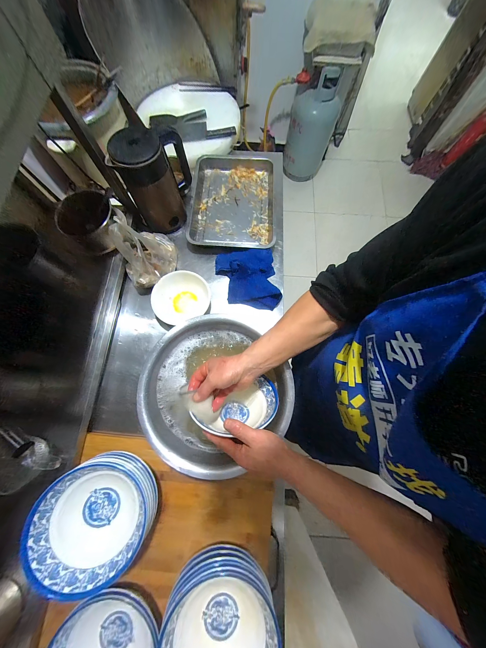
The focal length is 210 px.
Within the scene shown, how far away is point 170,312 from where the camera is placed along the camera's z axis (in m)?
0.63

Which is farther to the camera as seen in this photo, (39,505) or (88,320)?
(88,320)

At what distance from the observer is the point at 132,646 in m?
0.41

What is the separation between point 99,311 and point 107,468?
391 millimetres

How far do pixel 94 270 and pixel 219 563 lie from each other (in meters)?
0.83

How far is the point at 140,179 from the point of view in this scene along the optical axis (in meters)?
0.57

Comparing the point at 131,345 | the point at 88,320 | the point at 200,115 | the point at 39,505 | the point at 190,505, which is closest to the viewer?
the point at 39,505

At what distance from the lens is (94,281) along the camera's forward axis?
2.301ft

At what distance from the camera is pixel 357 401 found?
314mm

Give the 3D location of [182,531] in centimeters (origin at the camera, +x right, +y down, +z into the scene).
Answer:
(-14.1, 48.4, 48.0)

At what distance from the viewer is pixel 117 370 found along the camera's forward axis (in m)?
0.60

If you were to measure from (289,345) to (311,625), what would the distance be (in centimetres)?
78.1

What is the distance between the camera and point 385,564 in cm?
26.8

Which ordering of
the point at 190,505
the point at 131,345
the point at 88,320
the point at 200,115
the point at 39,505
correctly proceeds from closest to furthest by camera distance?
1. the point at 39,505
2. the point at 190,505
3. the point at 131,345
4. the point at 88,320
5. the point at 200,115

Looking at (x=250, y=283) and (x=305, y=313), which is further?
(x=250, y=283)

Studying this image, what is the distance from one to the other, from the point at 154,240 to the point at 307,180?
6.760 ft

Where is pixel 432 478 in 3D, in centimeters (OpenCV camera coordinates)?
(18.2, 14.9, 19.8)

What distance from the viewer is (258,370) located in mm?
397

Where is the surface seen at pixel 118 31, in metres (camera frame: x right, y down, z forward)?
(-0.456, -1.070, 0.753)

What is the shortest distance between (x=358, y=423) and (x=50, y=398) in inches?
30.24

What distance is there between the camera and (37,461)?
1.455 ft

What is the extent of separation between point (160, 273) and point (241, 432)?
508 mm

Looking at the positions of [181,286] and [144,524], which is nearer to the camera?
[144,524]
